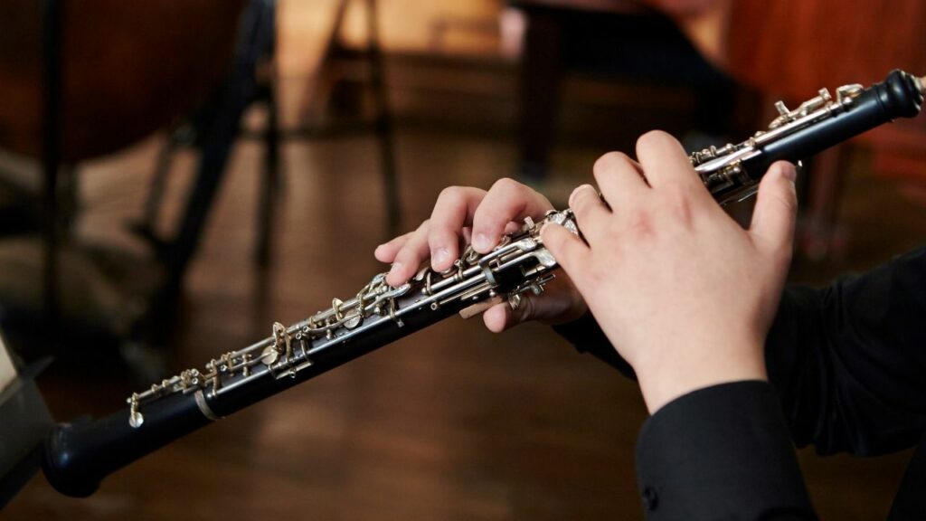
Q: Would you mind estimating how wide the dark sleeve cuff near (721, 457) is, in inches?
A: 3
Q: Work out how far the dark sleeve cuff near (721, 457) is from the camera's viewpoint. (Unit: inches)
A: 32
